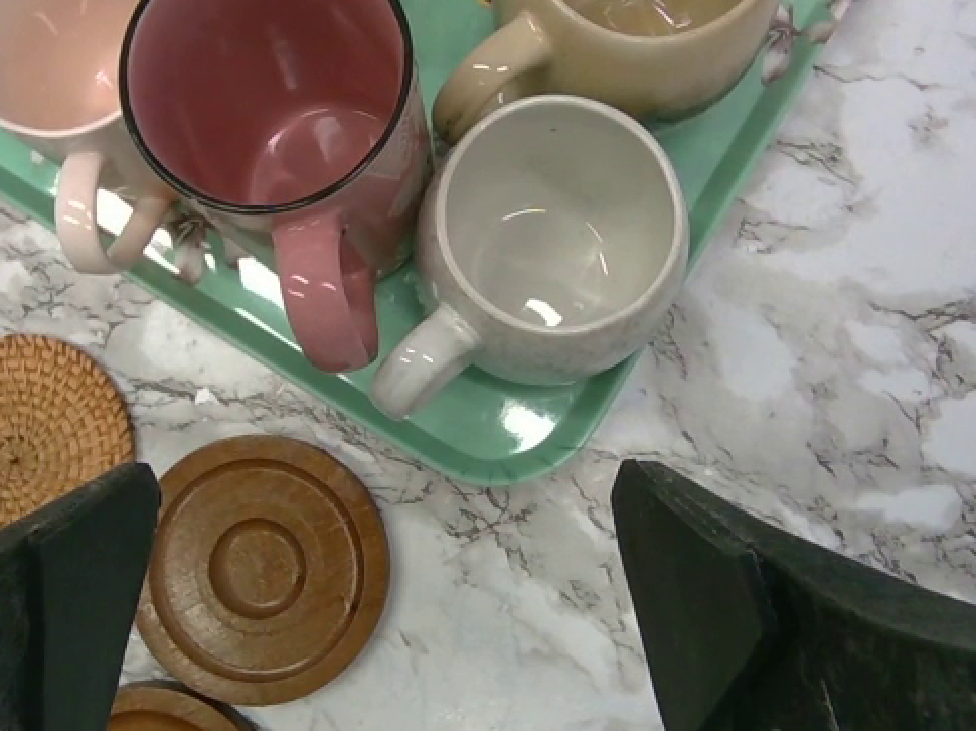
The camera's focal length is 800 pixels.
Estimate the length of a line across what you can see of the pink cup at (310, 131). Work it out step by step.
Real span ≈ 7.5 cm
Edge pixels: (205, 217), (412, 49)
Span in pixels = √((412 − 205)² + (217 − 49)²) = 267 px
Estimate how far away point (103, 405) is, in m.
0.342
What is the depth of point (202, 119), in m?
0.269
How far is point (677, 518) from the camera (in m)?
0.115
